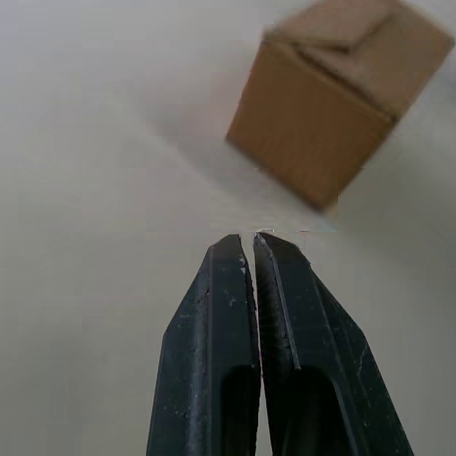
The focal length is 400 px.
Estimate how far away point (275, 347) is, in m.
0.065
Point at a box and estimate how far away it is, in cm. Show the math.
Position in the image: (337, 73)
Edges: (265, 32), (391, 127)
Span in the image = sqrt((391 - 265)^2 + (127 - 32)^2) = 158 px
Physical span: about 6.8 cm
Distance = focal length * physical span / span in the image = 400 * 6.8 / 158 = 17.2 cm
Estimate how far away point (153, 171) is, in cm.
19.0
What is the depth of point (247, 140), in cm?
20.4
